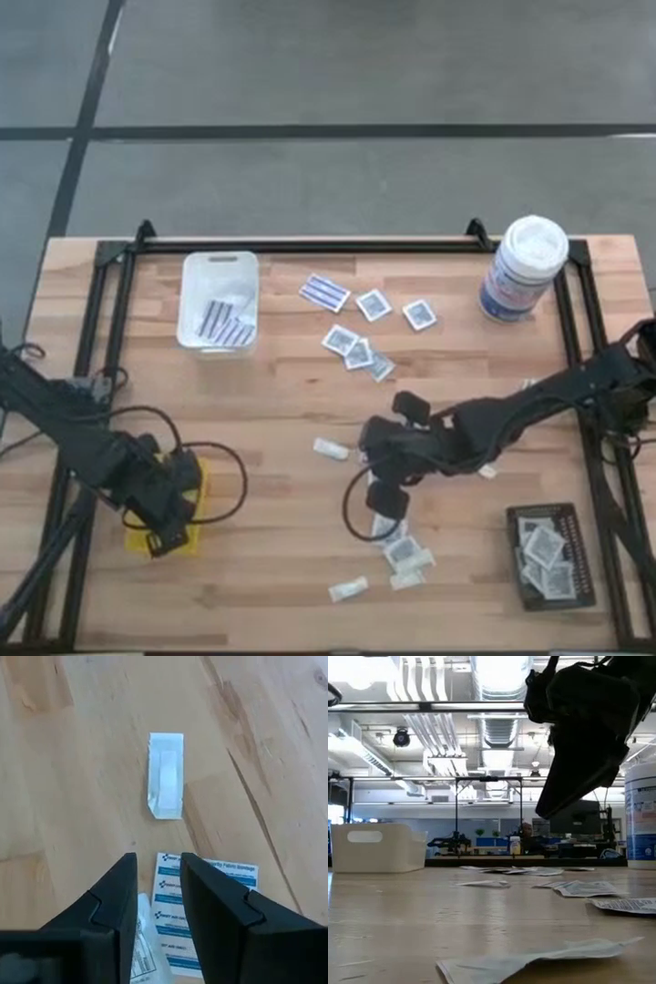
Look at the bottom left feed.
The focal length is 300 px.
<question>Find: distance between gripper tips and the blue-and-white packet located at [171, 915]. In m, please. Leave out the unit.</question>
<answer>0.070</answer>
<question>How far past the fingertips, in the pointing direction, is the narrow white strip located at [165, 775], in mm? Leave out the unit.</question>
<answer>90</answer>
